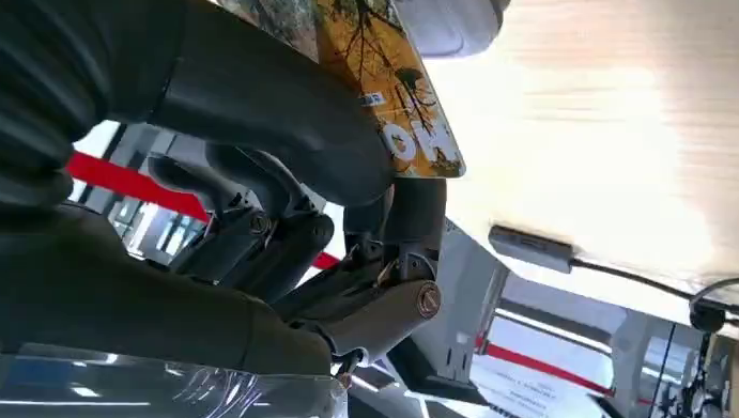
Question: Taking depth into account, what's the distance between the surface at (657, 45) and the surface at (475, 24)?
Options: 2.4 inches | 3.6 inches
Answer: 2.4 inches

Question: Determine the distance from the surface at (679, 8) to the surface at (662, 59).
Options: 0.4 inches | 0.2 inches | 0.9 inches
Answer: 0.9 inches

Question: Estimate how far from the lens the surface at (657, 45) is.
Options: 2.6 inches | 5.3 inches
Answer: 5.3 inches

